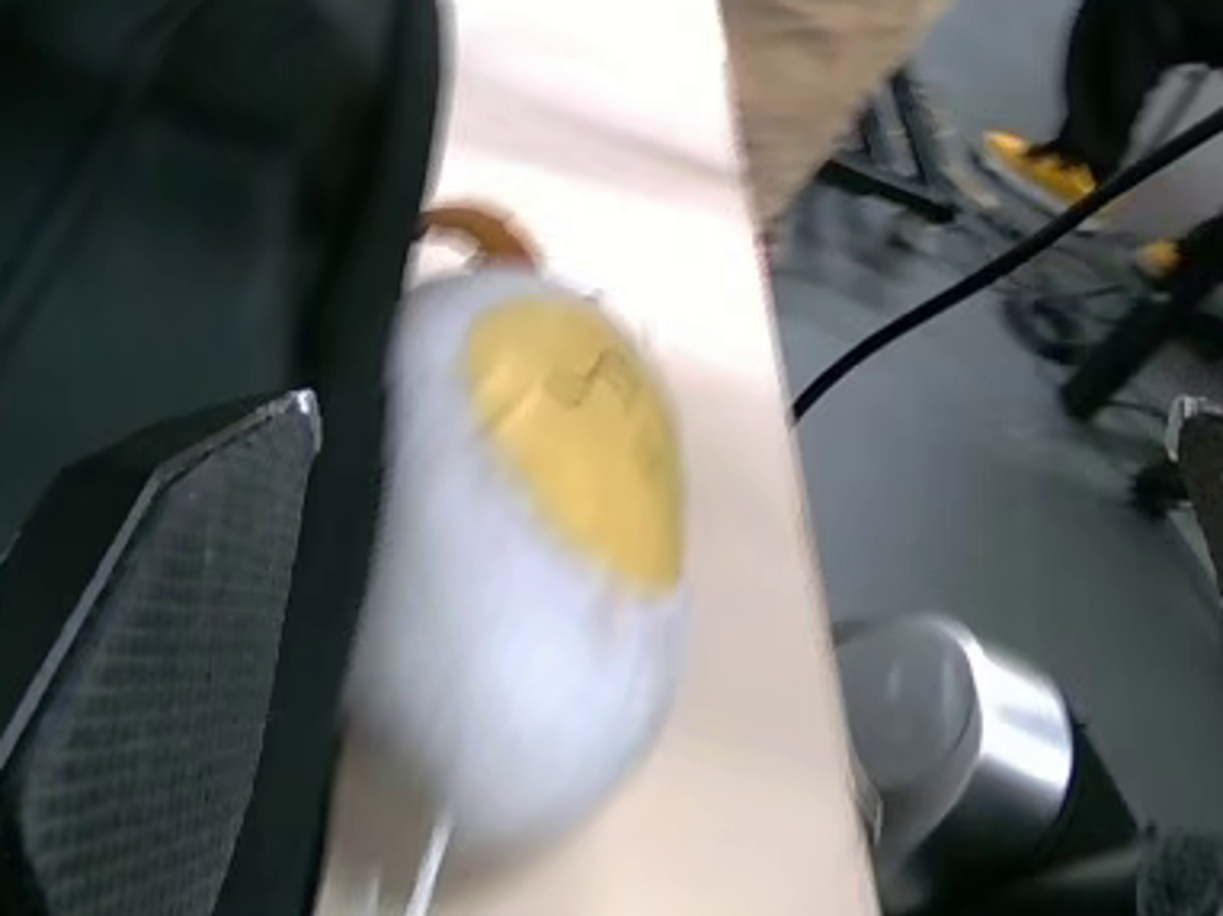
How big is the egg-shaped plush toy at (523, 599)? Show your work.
Actual size ≈ 8.8 cm
Edges: (491, 847), (564, 288)
Size in pixels = √((564 - 491)² + (847 - 288)²) = 564 px
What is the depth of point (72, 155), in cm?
14.9
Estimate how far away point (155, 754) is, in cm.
7.0
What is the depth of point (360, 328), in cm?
17.9
